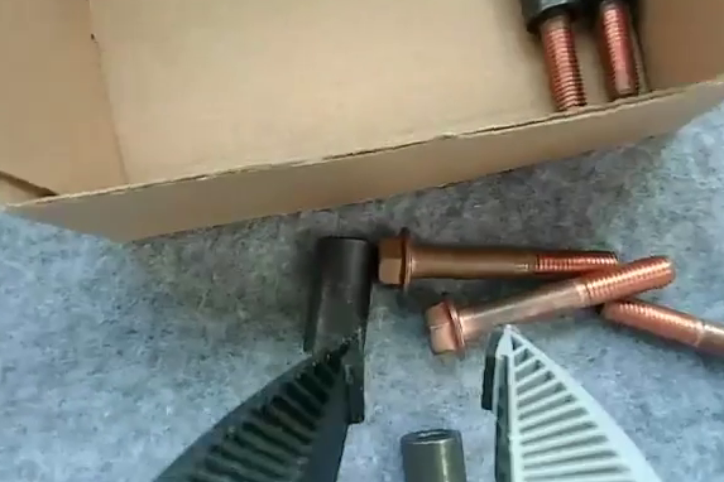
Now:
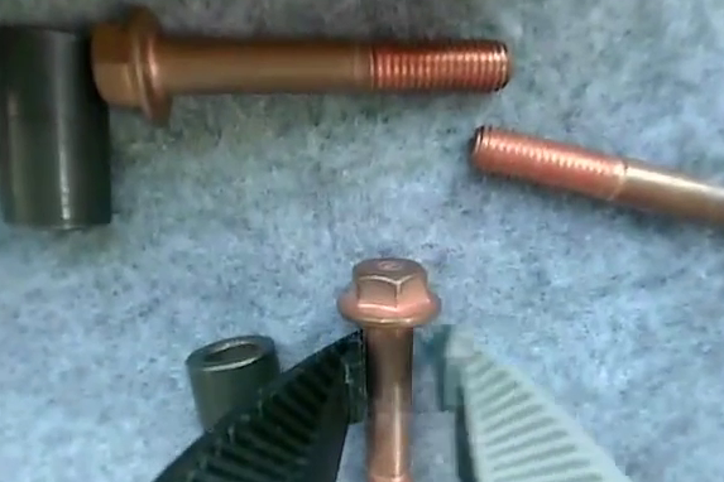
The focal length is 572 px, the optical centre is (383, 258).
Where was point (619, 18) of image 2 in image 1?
[682, 240]
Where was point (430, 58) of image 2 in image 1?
[570, 260]
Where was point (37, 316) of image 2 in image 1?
hidden
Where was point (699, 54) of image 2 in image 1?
out of view
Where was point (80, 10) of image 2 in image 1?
[358, 228]
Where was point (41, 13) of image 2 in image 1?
[334, 229]
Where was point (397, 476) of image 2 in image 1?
out of view
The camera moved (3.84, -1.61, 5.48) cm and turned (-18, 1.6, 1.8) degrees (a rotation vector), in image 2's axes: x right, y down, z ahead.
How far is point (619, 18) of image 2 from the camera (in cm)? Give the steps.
Same point in image 1: (682, 240)
Lens distortion: small
Corrected for the turn = (682, 240) rotated by (18, -1.6, -1.8) degrees = (677, 44)
Parallax in x = 677 - 619 = 58 px
Pixels from centre = 677 - 383 = 294 px
Depth = (focal length * move right - pixels from centre * move ahead) / parallax = (572 * 3.84 - 294 * 5.48) / 58 = (2196.48 - 1611.12) / 58 = 585.36 / 58 = 10.1 cm
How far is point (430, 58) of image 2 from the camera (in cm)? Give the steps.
Same point in image 1: (570, 260)
Lens distortion: small
Corrected for the turn = (570, 260) rotated by (18, -1.6, -1.8) degrees = (559, 69)
Parallax in x = 559 - 430 = 129 px
Pixels from centre = 559 - 383 = 176 px
Depth = (focal length * move right - pixels from centre * move ahead) / parallax = (572 * 3.84 - 176 * 5.48) / 129 = (2196.48 - 964.48) / 129 = 1232 / 129 = 9.6 cm
